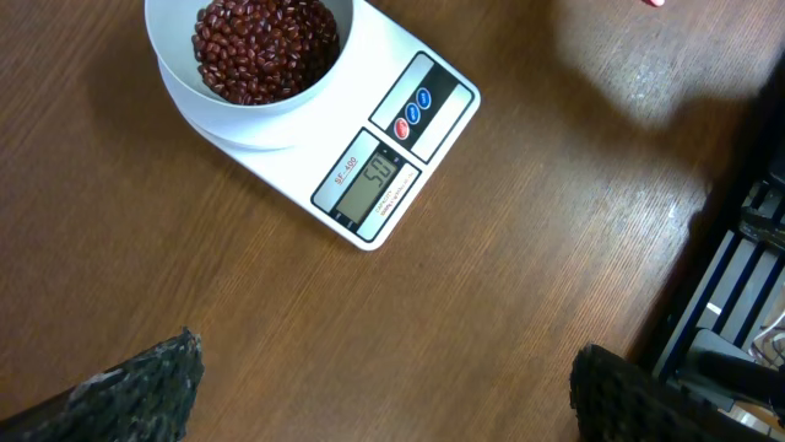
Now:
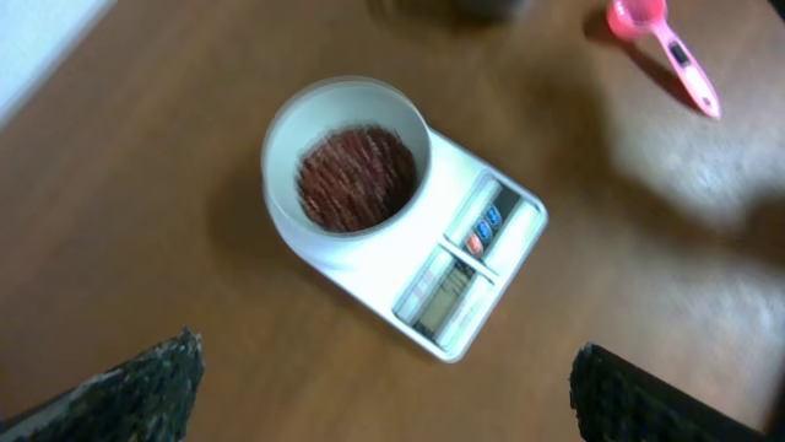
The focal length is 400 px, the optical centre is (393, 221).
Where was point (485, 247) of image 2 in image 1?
[413, 132]
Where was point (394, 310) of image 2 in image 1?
[312, 197]
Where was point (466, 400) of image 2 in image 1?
[387, 290]
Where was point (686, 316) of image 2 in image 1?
[603, 209]
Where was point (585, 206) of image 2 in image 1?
[521, 95]
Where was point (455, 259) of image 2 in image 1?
[381, 145]
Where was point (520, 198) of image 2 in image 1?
[454, 80]
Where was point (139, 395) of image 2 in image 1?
on the gripper
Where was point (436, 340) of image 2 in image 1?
[356, 230]
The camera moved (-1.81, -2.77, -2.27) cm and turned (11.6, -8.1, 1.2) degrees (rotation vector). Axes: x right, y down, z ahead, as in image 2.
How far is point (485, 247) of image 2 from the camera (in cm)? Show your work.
In image 1: (413, 132)
Lens distortion: small
Corrected for the turn = (413, 132) rotated by (-11.6, 8.1, -1.2) degrees = (468, 213)
Disparity in y = 213 − 247 = -34 px
Pixels from centre = 213 − 221 = -8 px
Depth = (focal length × move down − pixels from centre × move ahead) / disparity = (400 × (-2.77) − (-8) × (-2.27)) / (-34) = (-1108 − 18.16) / (-34) = -1126.16 / (-34) = 33.1 cm
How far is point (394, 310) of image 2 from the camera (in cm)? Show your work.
In image 1: (312, 197)
Lens distortion: small
Corrected for the turn = (312, 197) rotated by (-11.6, 8.1, -1.2) degrees = (370, 279)
Disparity in y = 279 − 310 = -31 px
Pixels from centre = 279 − 221 = 58 px
Depth = (focal length × move down − pixels from centre × move ahead) / disparity = (400 × (-2.77) − 58 × (-2.27)) / (-31) = (-1108 − (-131.66)) / (-31) = -976.34 / (-31) = 31.5 cm
